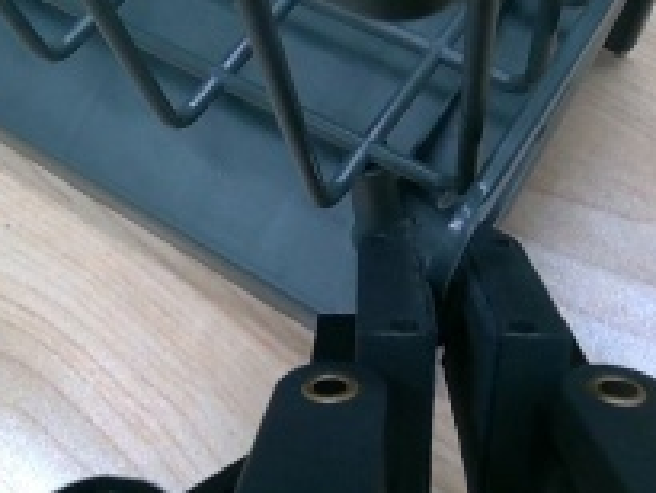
How far away from the viewer does the spot at (241, 395) sit? Roughly is fine. Tell me briefly.

About 14 cm.

How far into the scene is the spot at (196, 292), counting from the camera? Roughly is fine. Tell me briefly.

The depth is 15 cm.

am i right that the spot at (62, 190) is further from camera than the spot at (244, 376)
Yes or no?

yes

What's the z-distance of the spot at (644, 104) from the camera? Roughly is fine. Tell me briefly.

About 15 cm.

If I'm looking through this camera, how far away is the spot at (561, 420)? Roughly is fine. Tell me briefly.

7 cm from the camera.

Give me the depth of the spot at (308, 324). Roughly is fine. Tell me briefly.

The camera is 12 cm from the spot at (308, 324).

